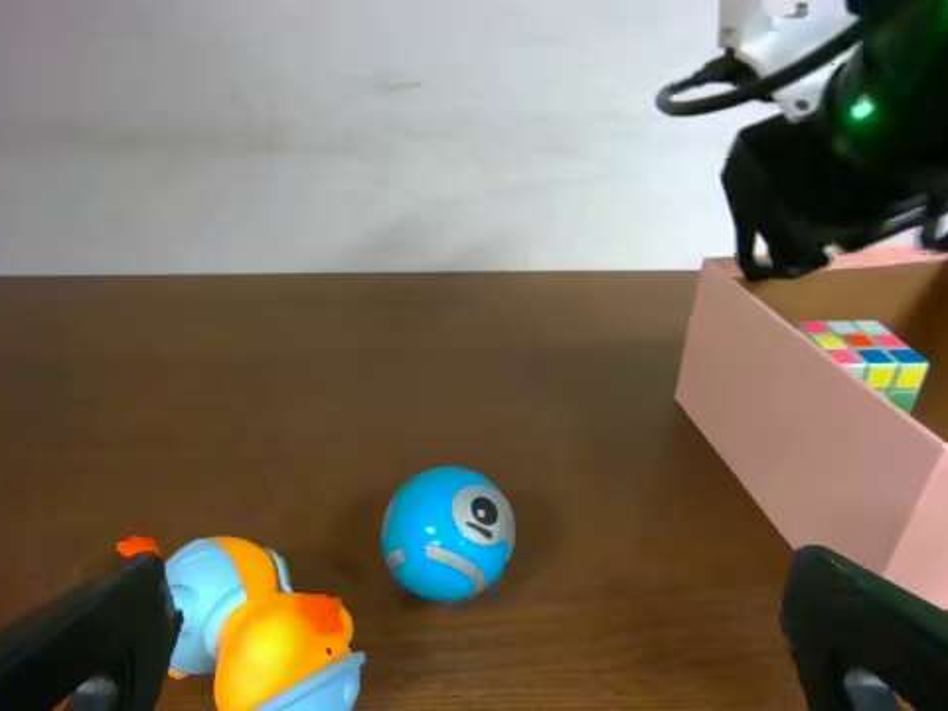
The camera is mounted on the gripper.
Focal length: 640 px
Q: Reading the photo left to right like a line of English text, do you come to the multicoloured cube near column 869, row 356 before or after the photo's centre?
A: after
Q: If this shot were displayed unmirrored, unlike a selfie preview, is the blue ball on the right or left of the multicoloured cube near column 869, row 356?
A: left
